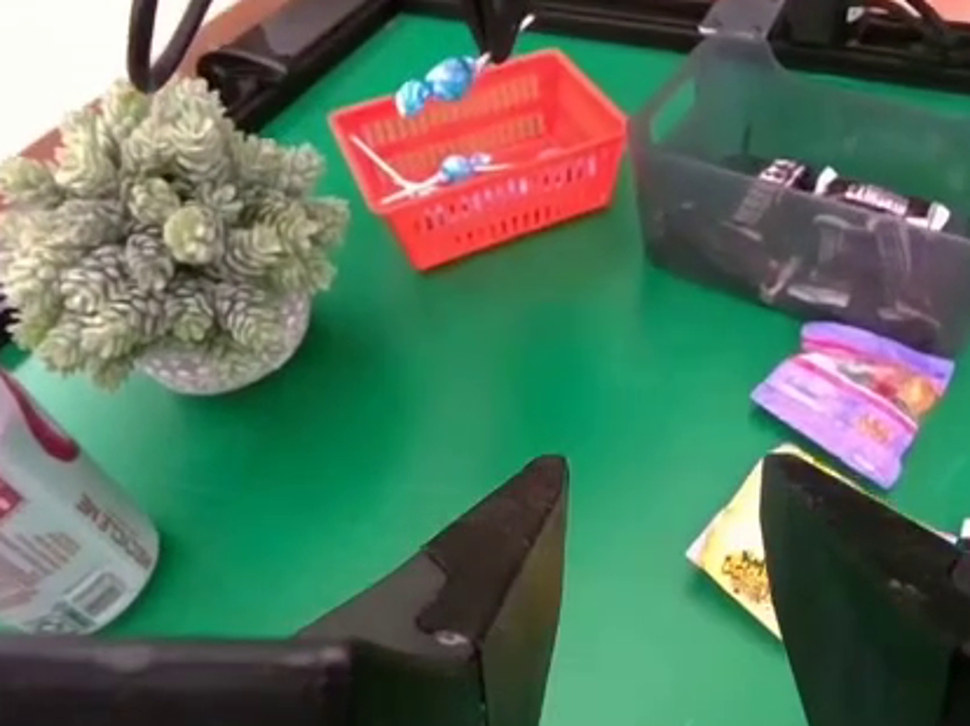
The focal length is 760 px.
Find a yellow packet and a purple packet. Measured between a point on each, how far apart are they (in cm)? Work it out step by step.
Yellow packet: pixel (725, 551), depth ≈ 30.2 cm
Purple packet: pixel (854, 389), depth ≈ 34.8 cm
Difference across the image ≈ 9.3 cm
Depth difference = 34.8 - 30.2 = 4.6 cm
Total distance = sqrt(difference across the image^2 + depth difference^2) = sqrt(9.3^2 + 4.6^2) = 10.4 cm
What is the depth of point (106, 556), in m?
0.29
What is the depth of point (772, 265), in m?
0.38
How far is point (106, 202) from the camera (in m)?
0.30
